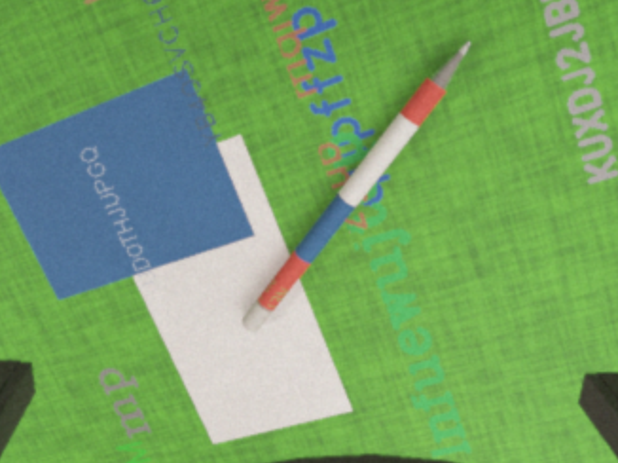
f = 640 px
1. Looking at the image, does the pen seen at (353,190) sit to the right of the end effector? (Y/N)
Y.
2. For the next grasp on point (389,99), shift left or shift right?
Right.
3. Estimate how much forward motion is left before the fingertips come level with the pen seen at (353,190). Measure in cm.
10.4 cm.
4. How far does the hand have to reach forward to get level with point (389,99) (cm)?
11.1 cm.
